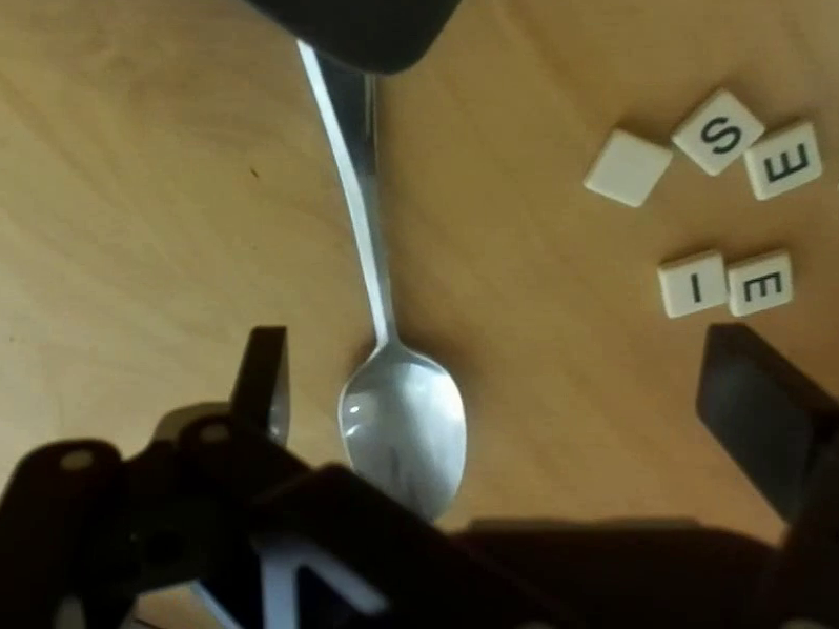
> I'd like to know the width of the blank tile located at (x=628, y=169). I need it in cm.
1.8 centimetres
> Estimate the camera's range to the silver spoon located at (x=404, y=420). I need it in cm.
25.2 centimetres
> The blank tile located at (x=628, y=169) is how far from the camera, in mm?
217 millimetres
